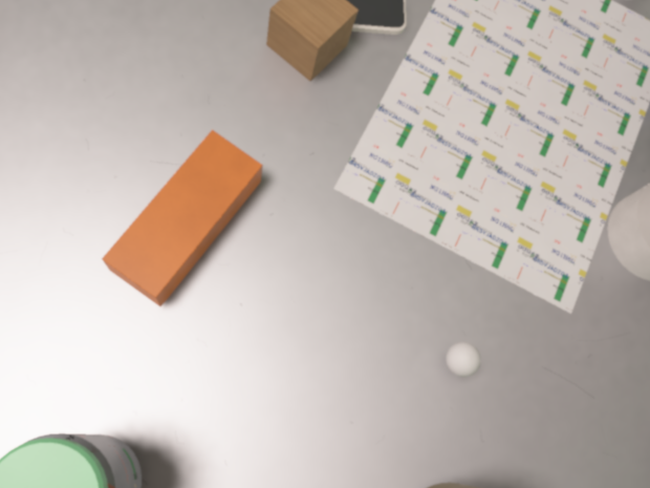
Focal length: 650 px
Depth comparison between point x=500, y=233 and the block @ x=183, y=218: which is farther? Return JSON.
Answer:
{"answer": "point x=500, y=233"}
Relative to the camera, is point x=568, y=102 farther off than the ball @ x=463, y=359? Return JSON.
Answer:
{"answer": true}
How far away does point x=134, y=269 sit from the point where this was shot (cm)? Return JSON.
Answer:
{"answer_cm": 43.7}
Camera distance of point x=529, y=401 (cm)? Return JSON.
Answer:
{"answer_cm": 48.5}
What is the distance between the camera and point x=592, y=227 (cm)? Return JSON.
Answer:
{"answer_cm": 53.4}
